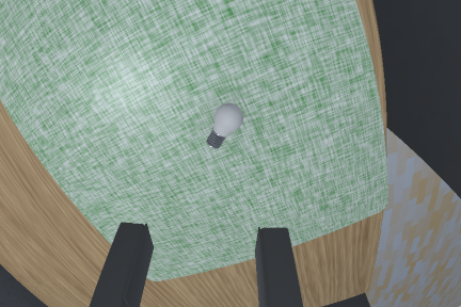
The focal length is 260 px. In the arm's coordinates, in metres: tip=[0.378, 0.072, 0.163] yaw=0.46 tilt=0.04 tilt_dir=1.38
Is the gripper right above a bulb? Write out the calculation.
Bulb: pixel (224, 124)
Spot straight below the gripper: (211, 123)
Offset right in the image ≈ 0.012 m
Offset up in the image ≈ 0.010 m
Image right, in the arm's axes = (cos(yaw), sin(yaw)) = (cos(0.46), sin(0.46)) = (0.896, 0.444)
Image up, in the arm's axes = (-sin(yaw), cos(yaw)) = (-0.444, 0.896)
Move = offset right * image right + offset up * image up = 0.012 * (0.896, 0.444) + 0.010 * (-0.444, 0.896) = (0.006, 0.014) m
Goal = tip + move = (0.378, 0.072) + (0.006, 0.014) = (0.384, 0.086) m
Length of the move = sqrt(0.006^2 + 0.014^2) = 0.015 m
Lined up (within 0.02 m)? 0.015 < 0.02, so yes
